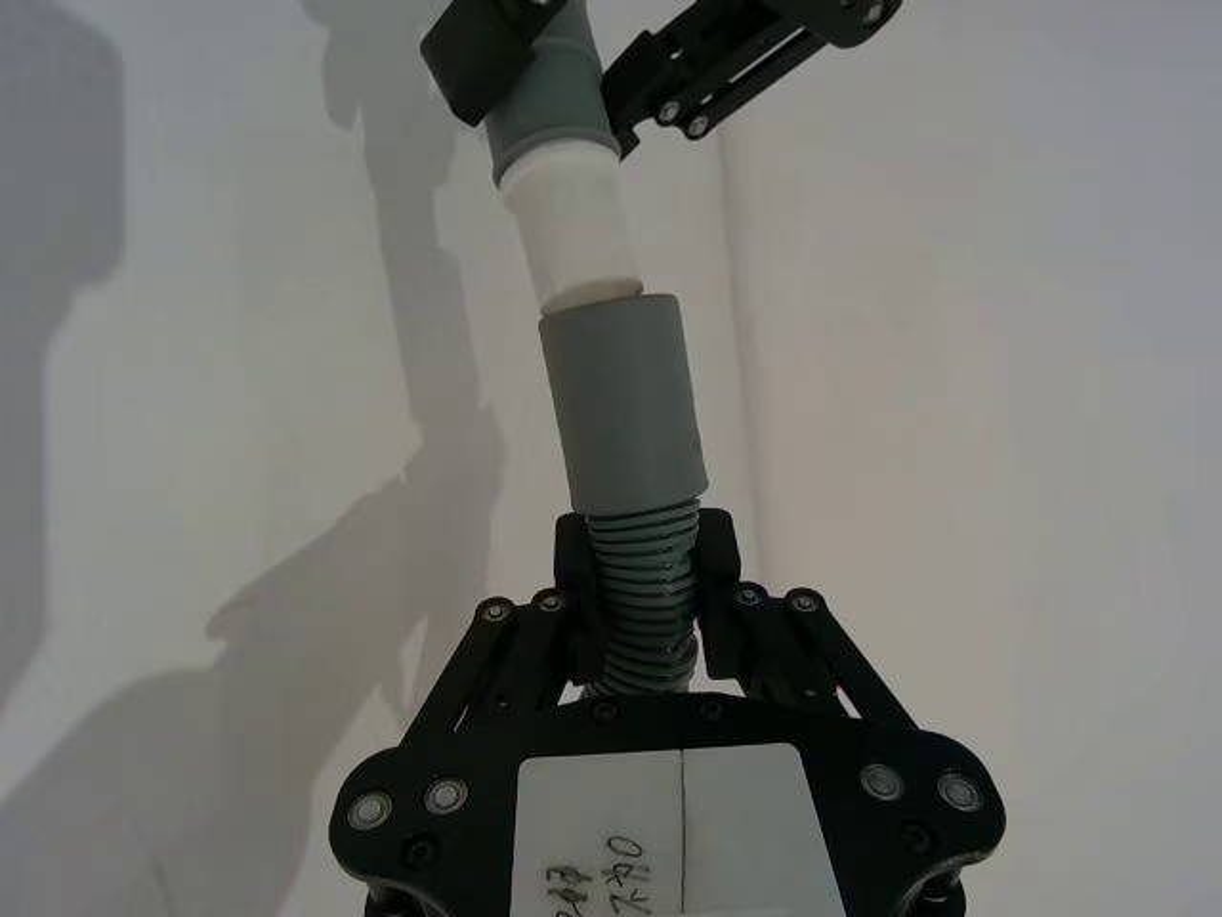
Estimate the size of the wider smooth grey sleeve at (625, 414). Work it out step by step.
True size ~ 4.2 cm
Opposite edges: (607, 303), (641, 510)
Size in the image = sqrt((641 - 607)**2 + (510 - 303)**2) = 210 px
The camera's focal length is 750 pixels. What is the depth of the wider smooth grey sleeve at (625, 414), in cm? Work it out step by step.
Depth = focal length * true size / size in the image = 750 * 4.2 / 210 = 15.0 cm
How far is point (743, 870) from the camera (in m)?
0.09
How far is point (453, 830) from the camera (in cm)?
9.8
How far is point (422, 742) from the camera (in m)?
0.11
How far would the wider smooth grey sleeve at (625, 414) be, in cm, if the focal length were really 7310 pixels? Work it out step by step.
Depth = focal length * true size / size in the image = 7310 * 4.2 / 210 = 146.2 cm
